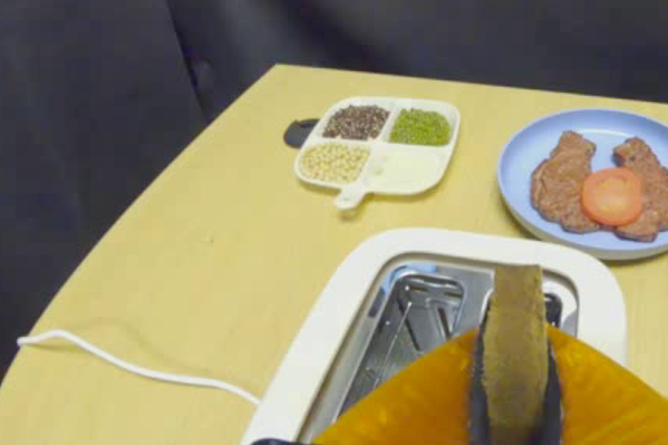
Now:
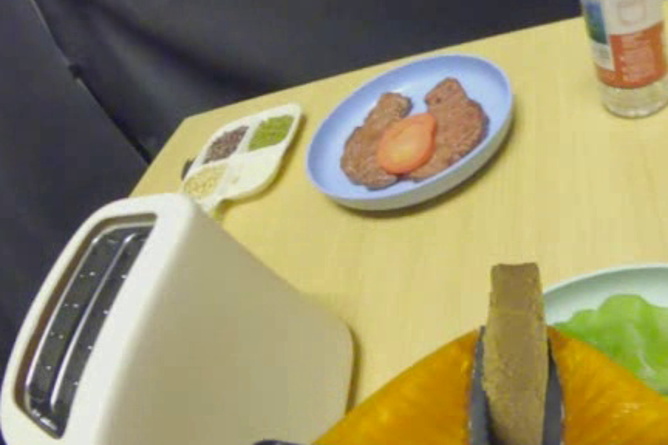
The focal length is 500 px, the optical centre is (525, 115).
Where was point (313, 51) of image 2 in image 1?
[445, 48]
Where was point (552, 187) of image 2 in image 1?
out of view
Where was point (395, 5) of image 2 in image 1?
[554, 33]
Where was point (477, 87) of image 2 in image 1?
out of view
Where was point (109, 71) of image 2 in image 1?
out of view
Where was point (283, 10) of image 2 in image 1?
out of view
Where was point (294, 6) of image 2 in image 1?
out of view
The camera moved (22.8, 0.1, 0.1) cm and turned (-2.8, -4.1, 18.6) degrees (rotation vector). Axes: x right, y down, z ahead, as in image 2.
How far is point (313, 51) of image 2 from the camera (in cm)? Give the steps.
Match in image 1: (445, 48)
Lens distortion: too large to triangulate
Estimated depth ≈ 71.9 cm
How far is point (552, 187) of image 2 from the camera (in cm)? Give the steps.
Match in image 1: out of view, so can't triangulate
Estimated depth ≈ 36.9 cm
